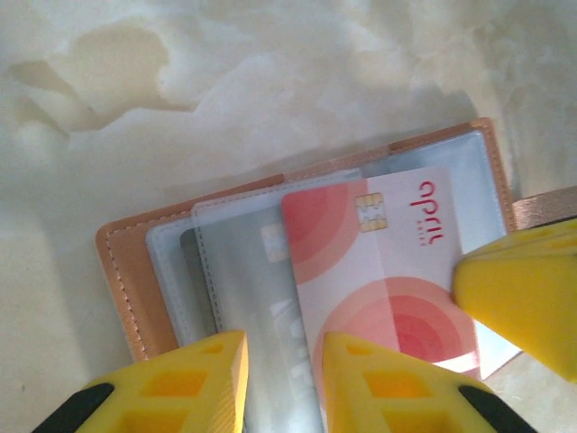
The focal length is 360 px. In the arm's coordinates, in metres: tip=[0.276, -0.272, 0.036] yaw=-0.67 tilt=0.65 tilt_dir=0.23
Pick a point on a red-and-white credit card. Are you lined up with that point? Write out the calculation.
Red-and-white credit card: at (361, 262)
Where the gripper would land if lowered vertically: (269, 338)
Error right in the picture: about 0.027 m
Error up in the picture: about 0.022 m
Picture right, in the arm's axes = (cos(yaw), sin(yaw)) = (cos(-0.67), sin(-0.67)) = (0.784, -0.621)
Picture up, in the arm's axes = (-sin(yaw), cos(yaw)) = (0.621, 0.784)
Move = error right * picture right + error up * picture up = 0.027 * (0.784, -0.621) + 0.022 * (0.621, 0.784) = (0.035, 0.000) m
Goal = tip + move = (0.276, -0.272) + (0.035, 0.000) = (0.311, -0.272) m
Distance to move = sqrt(0.035^2 + 0.000^2) = 0.035 m
Lined up (within 0.02 m)? 0.035 >= 0.02, so no
